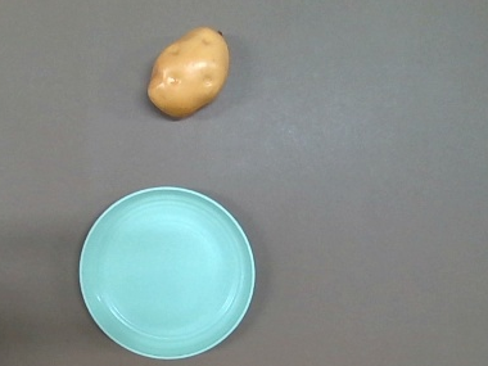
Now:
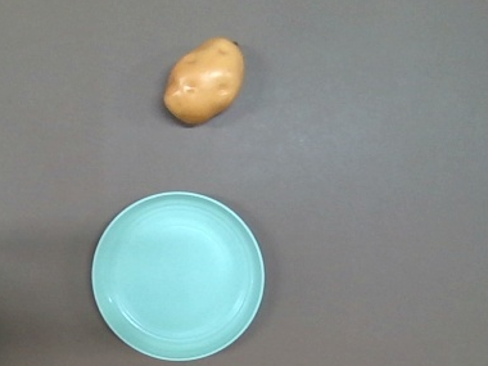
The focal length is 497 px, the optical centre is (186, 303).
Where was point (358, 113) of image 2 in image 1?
[348, 102]
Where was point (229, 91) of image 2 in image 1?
[214, 83]
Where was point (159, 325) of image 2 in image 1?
[150, 323]
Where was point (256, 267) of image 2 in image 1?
[246, 262]
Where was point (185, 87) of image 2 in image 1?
[169, 80]
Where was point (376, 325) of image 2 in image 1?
[371, 319]
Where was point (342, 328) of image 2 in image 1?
[335, 322]
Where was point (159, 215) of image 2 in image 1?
[147, 211]
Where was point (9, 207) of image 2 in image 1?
out of view
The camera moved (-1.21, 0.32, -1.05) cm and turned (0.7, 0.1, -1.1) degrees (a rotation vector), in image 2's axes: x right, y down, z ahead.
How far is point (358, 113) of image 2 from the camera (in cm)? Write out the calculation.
Same point in image 1: (348, 102)
Lens distortion: small
Corrected for the turn = (348, 102) rotated by (-0.7, -0.1, 1.1) degrees = (350, 112)
Parallax in x = 350 - 358 = -8 px, too small to triangulate
Estimated depth ~ 54.4 cm
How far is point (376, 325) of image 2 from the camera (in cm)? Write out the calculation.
Same point in image 1: (371, 319)
Lens distortion: small
Corrected for the turn = (371, 319) rotated by (-0.7, -0.1, 1.1) degrees = (370, 329)
Parallax in x = 370 - 376 = -6 px, too small to triangulate
Estimated depth ~ 60.3 cm
